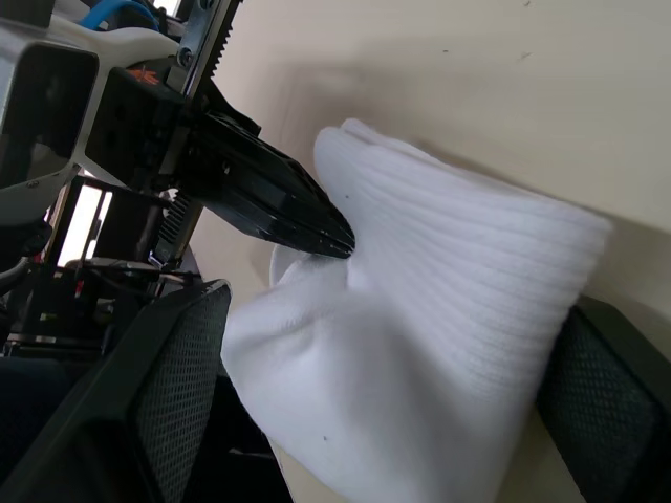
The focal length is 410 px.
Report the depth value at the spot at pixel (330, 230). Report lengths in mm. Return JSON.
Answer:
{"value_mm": 138}
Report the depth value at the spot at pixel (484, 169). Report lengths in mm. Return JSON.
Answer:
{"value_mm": 112}
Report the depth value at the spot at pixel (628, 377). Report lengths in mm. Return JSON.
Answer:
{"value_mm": 62}
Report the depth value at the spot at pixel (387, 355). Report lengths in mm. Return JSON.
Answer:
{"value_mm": 96}
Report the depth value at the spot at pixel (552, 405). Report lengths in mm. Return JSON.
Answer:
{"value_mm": 77}
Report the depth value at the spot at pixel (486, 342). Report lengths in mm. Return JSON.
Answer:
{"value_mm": 77}
